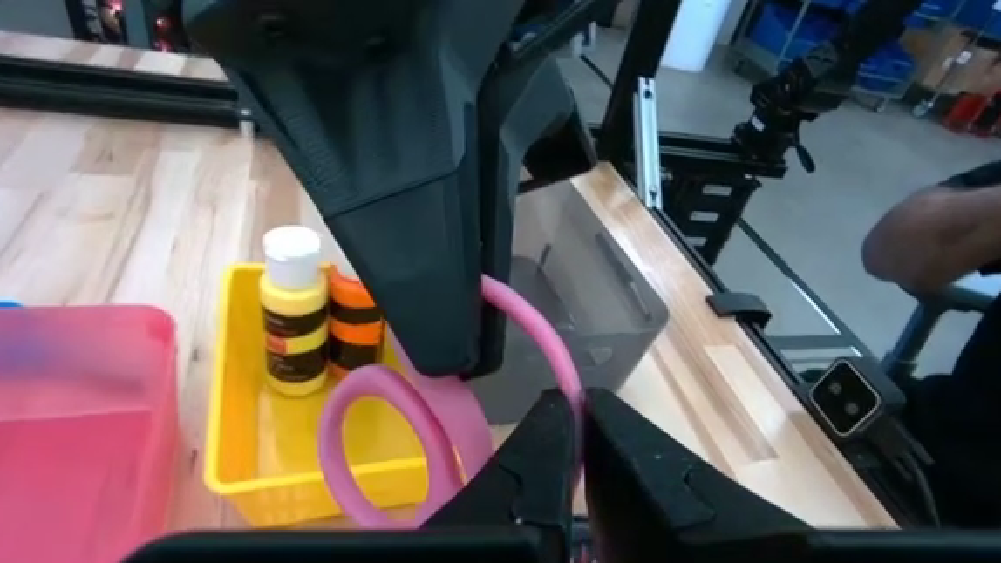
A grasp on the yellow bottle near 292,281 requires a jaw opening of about 3.1cm.
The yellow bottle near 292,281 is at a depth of 28.6cm.
